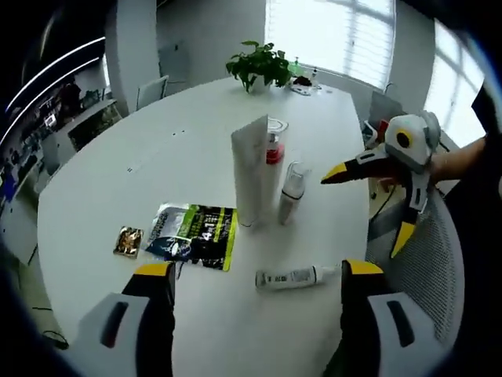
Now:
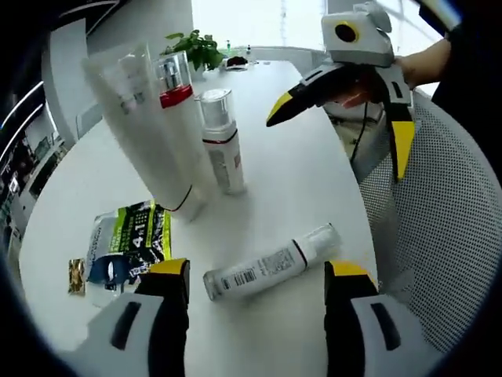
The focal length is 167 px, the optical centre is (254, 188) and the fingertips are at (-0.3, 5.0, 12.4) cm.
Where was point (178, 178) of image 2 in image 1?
[259, 207]
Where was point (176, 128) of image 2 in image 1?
[268, 177]
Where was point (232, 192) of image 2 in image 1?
[285, 223]
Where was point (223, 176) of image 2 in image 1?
[285, 214]
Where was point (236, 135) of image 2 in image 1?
[303, 195]
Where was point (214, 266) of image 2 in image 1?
[260, 267]
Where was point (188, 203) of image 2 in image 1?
[256, 223]
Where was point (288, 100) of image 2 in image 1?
[342, 171]
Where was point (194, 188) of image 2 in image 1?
[262, 213]
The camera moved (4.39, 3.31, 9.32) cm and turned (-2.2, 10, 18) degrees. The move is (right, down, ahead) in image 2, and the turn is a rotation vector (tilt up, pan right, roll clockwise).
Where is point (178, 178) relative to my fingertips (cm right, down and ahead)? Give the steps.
Same point in image 1: (259, 207)
Lens distortion: too large to triangulate
Estimated depth ≈ 14.6 cm
Right of the camera ≈ -7.3 cm
Down from the camera ≈ -0.9 cm
From the fingertips = (right, down, depth) - fingertips = (-7.3, -0.9, 14.6) - (-0.3, 5.0, 12.4) = (-7.0, -5.9, 2.2) cm
Between the fingers? no
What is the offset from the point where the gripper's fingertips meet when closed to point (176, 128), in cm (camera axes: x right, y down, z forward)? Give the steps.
Same point in image 1: (268, 177)
Lens distortion: too large to triangulate
Estimated depth ≈ 13.4 cm
Right of the camera ≈ -7.2 cm
Down from the camera ≈ -5.5 cm
From the fingertips = (right, down, depth) - fingertips = (-7.2, -5.5, 13.4) - (-0.3, 5.0, 12.4) = (-6.9, -10.5, 1.0) cm
Between the fingers? no
